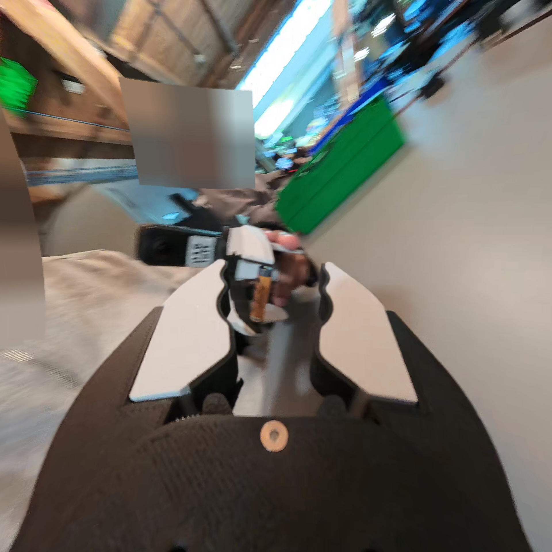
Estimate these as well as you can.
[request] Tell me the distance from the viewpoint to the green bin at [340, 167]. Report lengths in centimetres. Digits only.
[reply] 46.4
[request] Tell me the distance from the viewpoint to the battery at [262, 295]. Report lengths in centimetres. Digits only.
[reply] 16.1
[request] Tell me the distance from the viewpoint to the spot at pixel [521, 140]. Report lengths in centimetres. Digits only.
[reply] 21.2
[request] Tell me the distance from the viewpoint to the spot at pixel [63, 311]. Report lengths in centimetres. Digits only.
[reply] 28.6
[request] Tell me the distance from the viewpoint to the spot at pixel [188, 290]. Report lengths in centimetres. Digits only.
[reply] 10.2
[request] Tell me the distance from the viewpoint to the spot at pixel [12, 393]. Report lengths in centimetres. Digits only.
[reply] 20.7
